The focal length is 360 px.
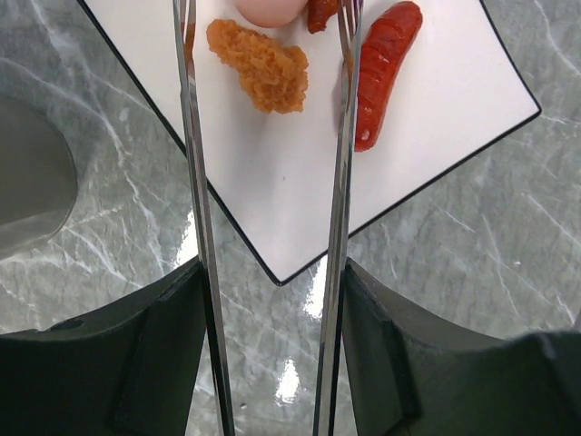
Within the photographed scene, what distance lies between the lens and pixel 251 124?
229 mm

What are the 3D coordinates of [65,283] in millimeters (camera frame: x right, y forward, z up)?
(-156, 245, -44)

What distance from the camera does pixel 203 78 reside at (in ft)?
0.721

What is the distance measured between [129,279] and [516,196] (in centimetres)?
29.7

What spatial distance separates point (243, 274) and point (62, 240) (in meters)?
0.126

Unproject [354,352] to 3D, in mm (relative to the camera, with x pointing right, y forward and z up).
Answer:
(20, 111, -41)

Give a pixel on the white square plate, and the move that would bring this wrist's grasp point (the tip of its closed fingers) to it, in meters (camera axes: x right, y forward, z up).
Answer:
(426, 110), offset (0.098, 0.089, 0.092)

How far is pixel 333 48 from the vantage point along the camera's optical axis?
227mm

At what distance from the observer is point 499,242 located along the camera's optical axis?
27.9cm

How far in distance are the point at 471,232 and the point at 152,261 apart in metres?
0.240

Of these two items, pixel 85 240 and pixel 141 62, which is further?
pixel 85 240

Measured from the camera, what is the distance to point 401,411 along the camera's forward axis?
6.6cm

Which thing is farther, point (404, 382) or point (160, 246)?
point (160, 246)

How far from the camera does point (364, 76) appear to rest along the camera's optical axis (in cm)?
21.5

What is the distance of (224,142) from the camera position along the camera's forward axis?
22.7cm

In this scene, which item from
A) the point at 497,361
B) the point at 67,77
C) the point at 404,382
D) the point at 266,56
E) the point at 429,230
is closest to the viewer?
the point at 497,361

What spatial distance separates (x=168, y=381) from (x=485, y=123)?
24.6 cm

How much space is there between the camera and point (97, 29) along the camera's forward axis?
7.96 inches
